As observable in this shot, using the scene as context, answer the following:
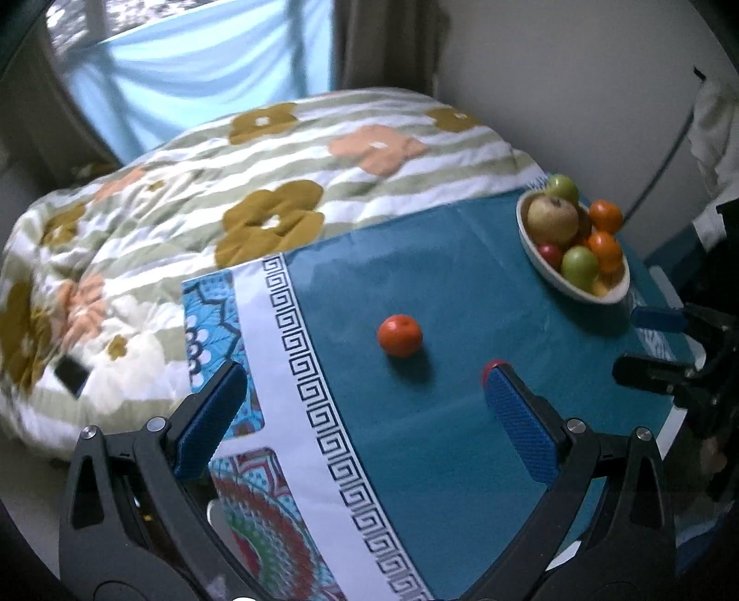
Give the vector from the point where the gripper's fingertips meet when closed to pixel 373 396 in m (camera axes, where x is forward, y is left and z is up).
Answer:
(0.094, -0.004, -0.061)

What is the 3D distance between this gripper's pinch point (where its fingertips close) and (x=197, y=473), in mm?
91

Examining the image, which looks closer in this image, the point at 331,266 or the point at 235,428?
the point at 235,428

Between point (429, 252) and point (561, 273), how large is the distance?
166 millimetres

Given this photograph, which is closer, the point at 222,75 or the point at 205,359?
the point at 205,359

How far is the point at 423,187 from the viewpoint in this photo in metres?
0.690

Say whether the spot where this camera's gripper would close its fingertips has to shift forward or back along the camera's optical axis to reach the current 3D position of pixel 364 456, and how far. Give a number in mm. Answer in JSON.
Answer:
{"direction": "forward", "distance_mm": 64}

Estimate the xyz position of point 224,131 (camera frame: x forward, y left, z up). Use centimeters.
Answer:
(84.1, 53.3, 55.5)

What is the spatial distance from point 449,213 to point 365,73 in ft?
3.938

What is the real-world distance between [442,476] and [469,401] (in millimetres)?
70

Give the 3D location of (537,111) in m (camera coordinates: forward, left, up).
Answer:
(0.788, -0.635, 0.643)

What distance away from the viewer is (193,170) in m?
0.715

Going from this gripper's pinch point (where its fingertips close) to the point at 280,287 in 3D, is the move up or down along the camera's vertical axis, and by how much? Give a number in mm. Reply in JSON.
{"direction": "up", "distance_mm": 29}

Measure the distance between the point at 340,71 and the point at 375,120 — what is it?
1.815ft

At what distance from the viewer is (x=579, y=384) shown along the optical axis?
223mm

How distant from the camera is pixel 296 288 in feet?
0.930

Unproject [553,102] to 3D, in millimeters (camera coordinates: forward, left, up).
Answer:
(707, -660, 644)

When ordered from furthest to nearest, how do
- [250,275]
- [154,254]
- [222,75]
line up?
[222,75] > [154,254] > [250,275]

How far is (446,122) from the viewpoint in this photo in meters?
0.896

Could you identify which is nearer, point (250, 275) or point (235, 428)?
point (235, 428)

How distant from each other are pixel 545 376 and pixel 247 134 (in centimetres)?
104.4

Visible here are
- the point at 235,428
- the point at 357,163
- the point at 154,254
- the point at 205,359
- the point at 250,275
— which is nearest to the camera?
the point at 235,428

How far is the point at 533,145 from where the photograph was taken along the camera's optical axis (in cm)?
89.0

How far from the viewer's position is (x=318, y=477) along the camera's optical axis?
7.20 inches

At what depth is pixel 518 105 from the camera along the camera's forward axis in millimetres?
856

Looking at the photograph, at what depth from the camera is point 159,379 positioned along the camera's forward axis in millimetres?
374

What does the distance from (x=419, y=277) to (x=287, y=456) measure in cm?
21.5
